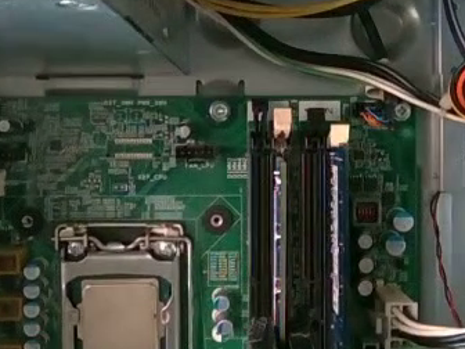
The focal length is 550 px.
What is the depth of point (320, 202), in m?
0.20
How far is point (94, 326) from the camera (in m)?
0.21
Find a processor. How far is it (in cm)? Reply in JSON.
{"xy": [119, 323], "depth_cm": 21.1}
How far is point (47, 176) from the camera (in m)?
0.22
